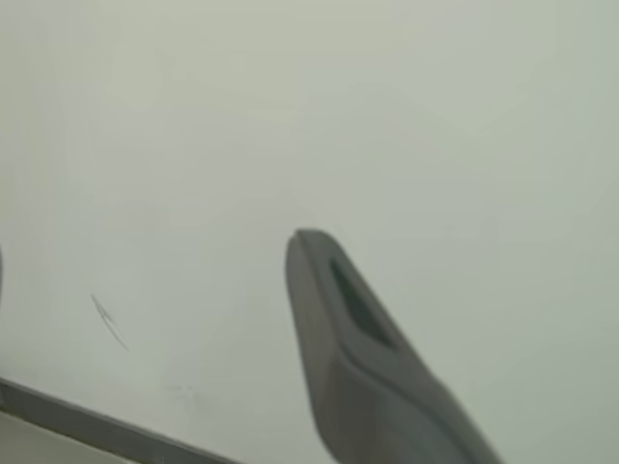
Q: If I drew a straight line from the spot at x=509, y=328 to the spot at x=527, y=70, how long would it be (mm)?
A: 160 millimetres.
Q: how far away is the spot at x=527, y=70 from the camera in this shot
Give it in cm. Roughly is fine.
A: 47 centimetres.
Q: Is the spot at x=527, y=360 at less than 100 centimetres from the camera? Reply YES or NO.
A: YES.
